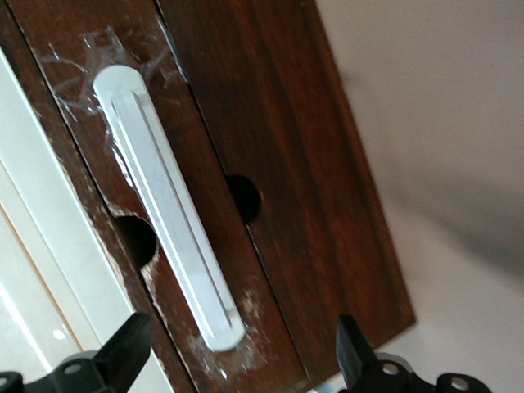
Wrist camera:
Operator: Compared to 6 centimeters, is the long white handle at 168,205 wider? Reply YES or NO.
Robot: NO.
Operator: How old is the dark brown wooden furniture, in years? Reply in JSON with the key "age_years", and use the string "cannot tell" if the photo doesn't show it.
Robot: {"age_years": "cannot tell"}
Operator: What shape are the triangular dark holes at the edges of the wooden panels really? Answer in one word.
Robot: Rounded
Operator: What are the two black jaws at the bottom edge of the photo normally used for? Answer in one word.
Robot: Gripping
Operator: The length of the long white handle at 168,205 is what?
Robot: 21.4 centimeters.
